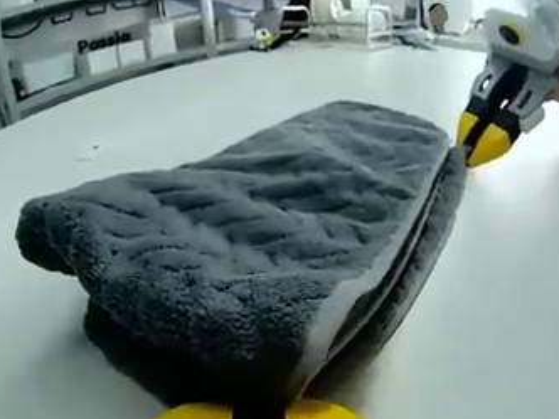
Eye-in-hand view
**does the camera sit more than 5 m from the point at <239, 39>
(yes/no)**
no

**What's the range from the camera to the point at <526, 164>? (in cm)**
~31.6 cm

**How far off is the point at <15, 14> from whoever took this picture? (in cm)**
~136.0 cm

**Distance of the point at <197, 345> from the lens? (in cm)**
~9.2 cm

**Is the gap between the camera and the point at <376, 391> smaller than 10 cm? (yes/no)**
no

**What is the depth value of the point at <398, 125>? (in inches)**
~12.6 in

